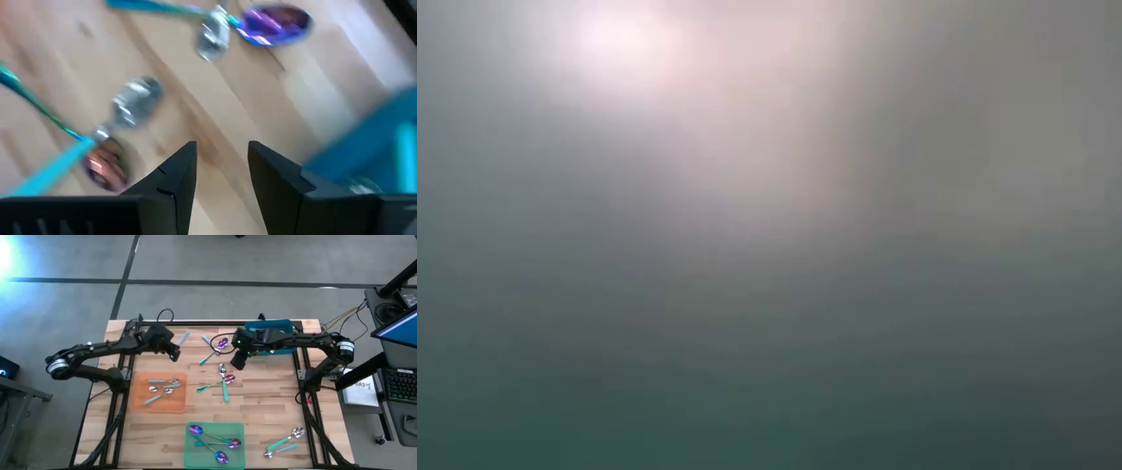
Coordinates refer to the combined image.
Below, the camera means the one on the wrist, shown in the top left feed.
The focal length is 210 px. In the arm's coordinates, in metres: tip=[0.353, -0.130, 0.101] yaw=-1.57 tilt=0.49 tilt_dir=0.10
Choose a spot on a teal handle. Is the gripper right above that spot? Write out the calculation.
Teal handle: pixel (39, 104)
Where the gripper would land: (223, 148)
Offset right in the picture ≈ -0.185 m
Offset up in the picture ≈ 0.043 m
Picture right, in the arm's axes = (cos(yaw), sin(yaw)) = (cos(-1.57), sin(-1.57)) = (0.001, -1.000)
Picture up, in the arm's axes = (-sin(yaw), cos(yaw)) = (1.000, 0.001)
Move = offset right × picture right + offset up × picture up = -0.185 × (0.001, -1.000) + 0.043 × (1.000, 0.001) = (0.043, 0.185) m
Goal = tip + move = (0.353, -0.130) + (0.043, 0.185) = (0.396, 0.055) m
Length of the move = √(0.043² + 0.185²) = 0.190 m
Lined up (within 0.02 m)? 0.190 ≥ 0.02, so no
